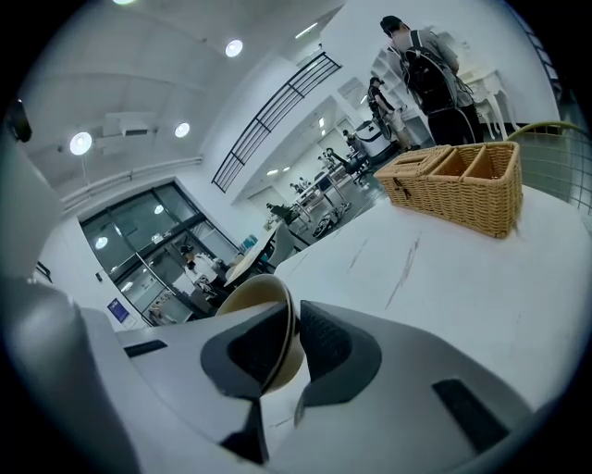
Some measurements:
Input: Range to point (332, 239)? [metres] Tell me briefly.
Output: Along the camera's viewing axis, point (332, 239) is 0.46 m out.
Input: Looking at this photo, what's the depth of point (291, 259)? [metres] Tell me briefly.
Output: Measured from the camera, point (291, 259) is 0.55 m away.
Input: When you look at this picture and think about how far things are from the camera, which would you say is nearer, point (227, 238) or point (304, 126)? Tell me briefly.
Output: Of point (227, 238) and point (304, 126), the lower depth value goes to point (304, 126).
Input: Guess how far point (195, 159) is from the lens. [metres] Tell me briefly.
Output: The estimated depth of point (195, 159) from the camera is 4.63 m.
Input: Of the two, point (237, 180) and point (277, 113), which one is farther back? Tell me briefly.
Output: Of the pair point (237, 180) and point (277, 113), the one farther out is point (237, 180).
